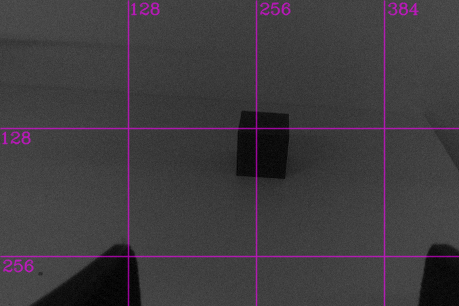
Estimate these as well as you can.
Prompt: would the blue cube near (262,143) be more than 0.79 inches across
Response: Yes

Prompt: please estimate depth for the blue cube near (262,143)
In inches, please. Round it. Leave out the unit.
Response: 18

